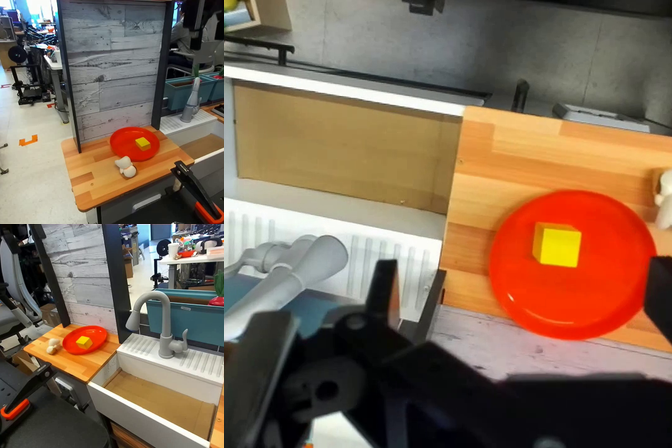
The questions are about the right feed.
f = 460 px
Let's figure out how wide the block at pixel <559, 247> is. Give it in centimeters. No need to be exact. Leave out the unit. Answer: 5
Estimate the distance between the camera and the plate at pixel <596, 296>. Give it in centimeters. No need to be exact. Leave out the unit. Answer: 54
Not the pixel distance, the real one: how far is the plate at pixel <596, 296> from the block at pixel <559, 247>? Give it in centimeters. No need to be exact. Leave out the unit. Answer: 9
